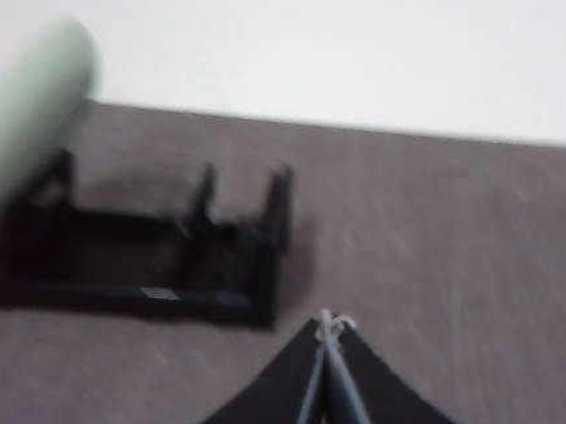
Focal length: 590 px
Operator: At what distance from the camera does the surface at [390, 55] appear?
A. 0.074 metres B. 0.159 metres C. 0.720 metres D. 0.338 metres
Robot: C. 0.720 metres
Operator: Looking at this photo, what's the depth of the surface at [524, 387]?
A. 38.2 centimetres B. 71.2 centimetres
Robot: A. 38.2 centimetres
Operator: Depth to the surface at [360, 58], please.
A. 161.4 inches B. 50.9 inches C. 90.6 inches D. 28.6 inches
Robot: D. 28.6 inches
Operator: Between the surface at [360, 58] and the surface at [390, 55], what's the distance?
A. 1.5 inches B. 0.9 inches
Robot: A. 1.5 inches
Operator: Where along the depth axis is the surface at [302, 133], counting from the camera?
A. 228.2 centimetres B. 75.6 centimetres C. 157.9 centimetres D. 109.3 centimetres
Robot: B. 75.6 centimetres
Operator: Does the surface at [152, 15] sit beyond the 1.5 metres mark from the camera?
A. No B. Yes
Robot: A. No
